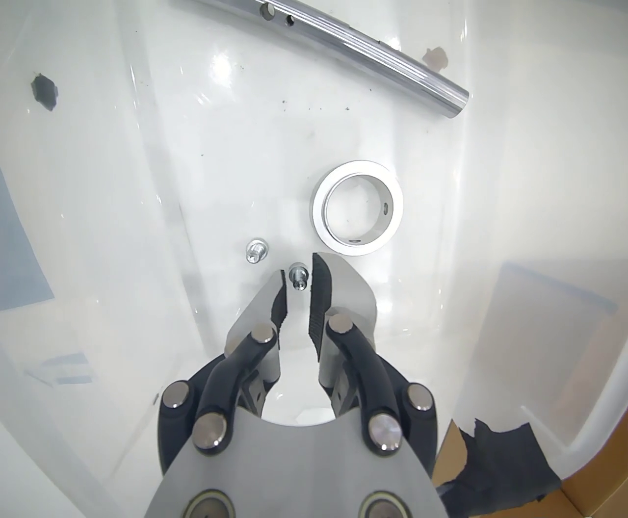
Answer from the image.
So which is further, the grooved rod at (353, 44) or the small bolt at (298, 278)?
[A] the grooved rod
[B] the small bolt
B
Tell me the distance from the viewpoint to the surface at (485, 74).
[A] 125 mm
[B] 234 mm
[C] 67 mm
A
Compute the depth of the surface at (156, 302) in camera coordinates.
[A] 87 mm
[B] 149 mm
B
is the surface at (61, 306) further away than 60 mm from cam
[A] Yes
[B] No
A
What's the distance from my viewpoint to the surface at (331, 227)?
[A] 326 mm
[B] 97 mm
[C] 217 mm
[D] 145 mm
D
